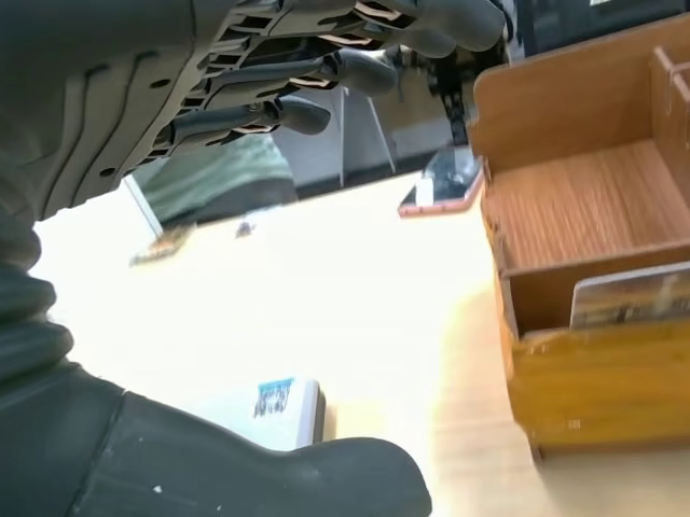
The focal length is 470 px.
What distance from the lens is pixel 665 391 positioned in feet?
0.529

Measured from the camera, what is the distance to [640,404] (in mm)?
166

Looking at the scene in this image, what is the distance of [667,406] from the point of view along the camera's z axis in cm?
16.4

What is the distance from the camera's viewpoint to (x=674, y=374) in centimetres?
15.7

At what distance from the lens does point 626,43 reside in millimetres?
235

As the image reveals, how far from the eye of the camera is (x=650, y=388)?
16.2 cm

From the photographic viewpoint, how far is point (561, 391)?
0.172 m

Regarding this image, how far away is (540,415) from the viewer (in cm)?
18.0
